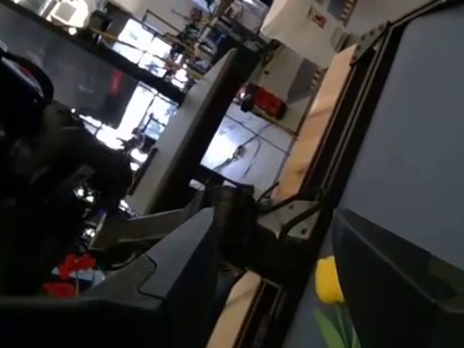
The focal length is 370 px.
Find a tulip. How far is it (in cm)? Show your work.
Location: (327, 278)
Edge pixels: (321, 258), (331, 303)
Apparent span = √((331 - 321)² + (303 - 258)²) = 46 px
Real span ≈ 4.4 cm
Depth = focal length × real span / apparent span = 370 × 4.4 / 46 = 35.4 cm
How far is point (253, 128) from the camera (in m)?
3.594
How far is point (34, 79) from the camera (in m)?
0.329
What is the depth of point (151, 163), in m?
1.162
